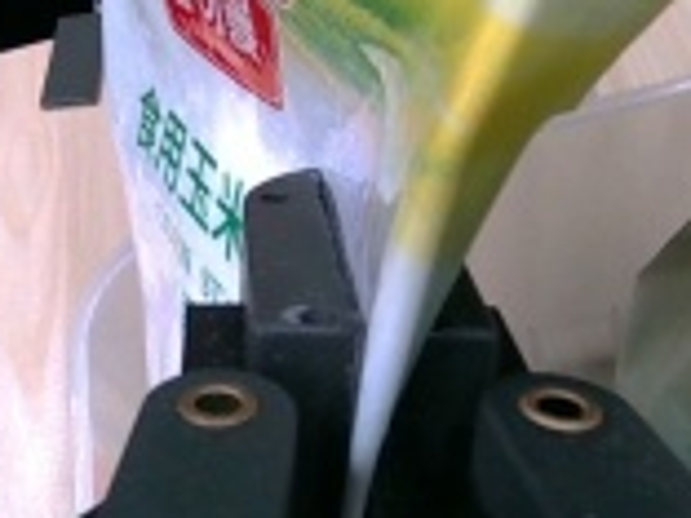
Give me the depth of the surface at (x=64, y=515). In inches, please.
approximately 10.2 in
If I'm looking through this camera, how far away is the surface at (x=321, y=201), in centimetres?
approximately 10.2 cm
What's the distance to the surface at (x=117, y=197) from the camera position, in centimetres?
approximately 31.3 cm
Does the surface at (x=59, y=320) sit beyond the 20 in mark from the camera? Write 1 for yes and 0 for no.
0
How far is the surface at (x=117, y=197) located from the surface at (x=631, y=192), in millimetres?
approximately 170 mm
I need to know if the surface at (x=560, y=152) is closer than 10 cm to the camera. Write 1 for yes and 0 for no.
0
